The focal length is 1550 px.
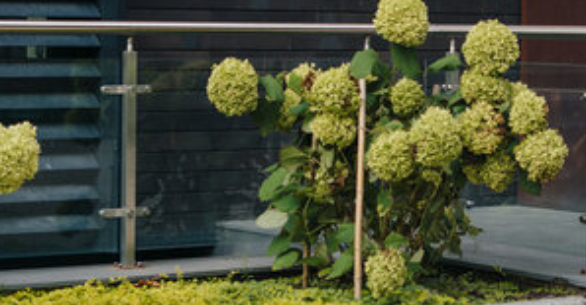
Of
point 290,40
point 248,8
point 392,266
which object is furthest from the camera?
point 248,8

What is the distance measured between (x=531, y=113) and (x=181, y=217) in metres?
1.67

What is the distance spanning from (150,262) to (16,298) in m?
0.79

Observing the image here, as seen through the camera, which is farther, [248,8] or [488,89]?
[248,8]

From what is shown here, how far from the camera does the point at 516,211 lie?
279 inches

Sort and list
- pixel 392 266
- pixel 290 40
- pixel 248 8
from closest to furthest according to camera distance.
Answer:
1. pixel 392 266
2. pixel 290 40
3. pixel 248 8

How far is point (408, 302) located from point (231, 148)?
1.05 metres

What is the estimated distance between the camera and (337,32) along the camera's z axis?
267 inches

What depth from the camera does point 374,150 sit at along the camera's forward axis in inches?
245

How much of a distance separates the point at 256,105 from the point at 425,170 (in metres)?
0.77

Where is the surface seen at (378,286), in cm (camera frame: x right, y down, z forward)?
(34, 54, 626)

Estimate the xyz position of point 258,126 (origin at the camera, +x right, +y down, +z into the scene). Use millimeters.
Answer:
(-146, -110, 6668)

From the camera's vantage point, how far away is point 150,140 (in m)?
6.86

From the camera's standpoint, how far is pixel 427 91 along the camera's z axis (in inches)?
265

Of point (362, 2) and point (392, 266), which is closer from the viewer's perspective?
point (392, 266)

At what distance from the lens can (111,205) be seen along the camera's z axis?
689cm

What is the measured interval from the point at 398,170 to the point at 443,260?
1338mm

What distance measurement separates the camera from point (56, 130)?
22.1ft

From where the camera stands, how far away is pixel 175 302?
20.8ft

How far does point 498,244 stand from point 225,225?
130cm

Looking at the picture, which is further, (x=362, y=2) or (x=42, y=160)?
(x=362, y=2)

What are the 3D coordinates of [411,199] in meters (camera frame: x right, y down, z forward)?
(0.50, 0.20, 6.58)

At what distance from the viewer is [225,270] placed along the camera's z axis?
6998mm
